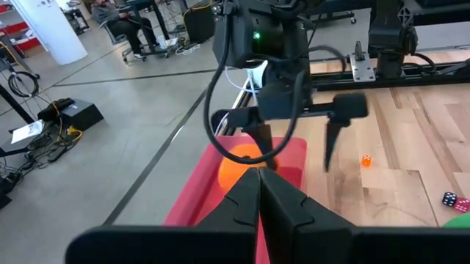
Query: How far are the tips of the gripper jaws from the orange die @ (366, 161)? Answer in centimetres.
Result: 37.9 centimetres
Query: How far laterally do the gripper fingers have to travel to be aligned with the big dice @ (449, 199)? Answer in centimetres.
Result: 28.6 centimetres right
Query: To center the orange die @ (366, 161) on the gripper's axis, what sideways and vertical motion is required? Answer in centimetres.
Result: 21.7 centimetres right / 13.3 centimetres down
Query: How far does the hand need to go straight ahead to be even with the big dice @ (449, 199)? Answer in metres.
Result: 0.183 metres
